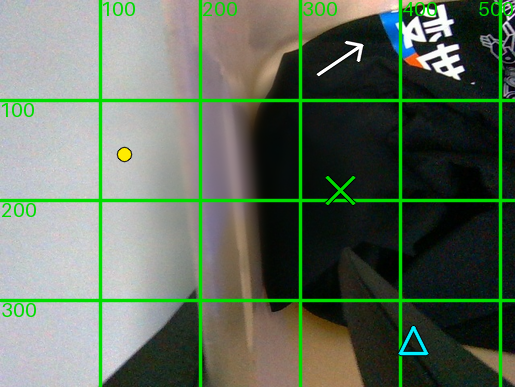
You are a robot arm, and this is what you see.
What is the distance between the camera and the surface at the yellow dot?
26cm.
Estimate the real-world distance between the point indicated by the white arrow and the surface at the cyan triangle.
21cm.
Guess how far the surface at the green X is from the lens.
21cm.
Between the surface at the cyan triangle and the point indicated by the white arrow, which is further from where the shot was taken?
The point indicated by the white arrow.
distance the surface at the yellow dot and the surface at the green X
17cm.
